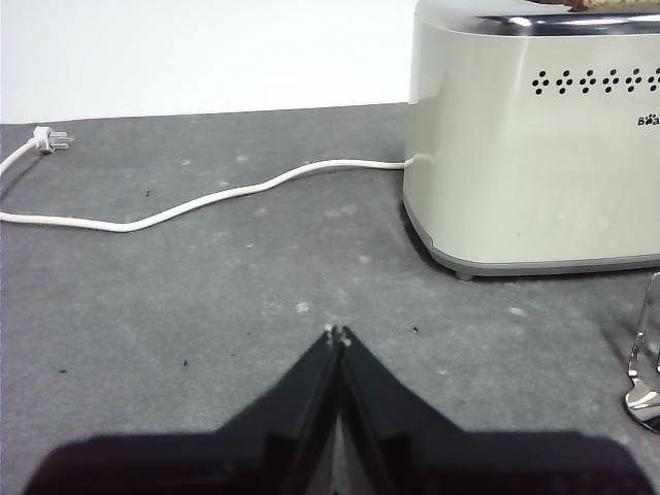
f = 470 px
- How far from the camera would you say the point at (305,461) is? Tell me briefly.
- 8.2 cm, roughly.
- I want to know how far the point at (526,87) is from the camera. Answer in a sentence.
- It's about 26.3 cm away.
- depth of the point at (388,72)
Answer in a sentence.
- I'd say 74.6 cm.
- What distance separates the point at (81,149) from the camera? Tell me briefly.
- 60.7 cm from the camera.
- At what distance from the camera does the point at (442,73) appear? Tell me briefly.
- Close to 29.0 cm.
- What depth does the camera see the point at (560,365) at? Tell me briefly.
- 27.9 cm.
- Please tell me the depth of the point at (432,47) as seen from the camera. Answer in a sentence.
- It's roughly 29.9 cm from the lens.
